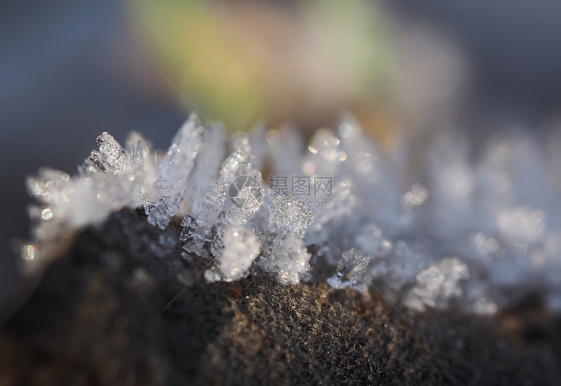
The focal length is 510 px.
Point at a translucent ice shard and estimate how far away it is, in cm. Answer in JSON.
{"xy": [175, 173], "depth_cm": 5.3}
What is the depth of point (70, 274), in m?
0.039
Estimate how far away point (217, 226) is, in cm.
5.1
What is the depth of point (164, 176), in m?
0.051
